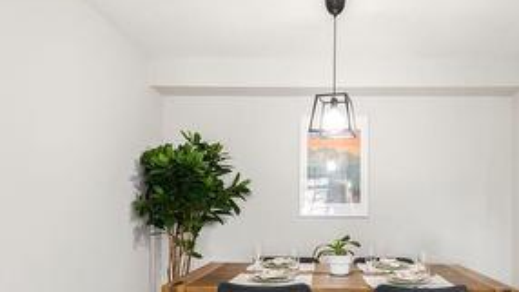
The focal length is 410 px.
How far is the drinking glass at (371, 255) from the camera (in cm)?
290.7
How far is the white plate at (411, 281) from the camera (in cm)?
236.9
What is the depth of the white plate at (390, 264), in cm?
282.0
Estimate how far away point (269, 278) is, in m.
2.418
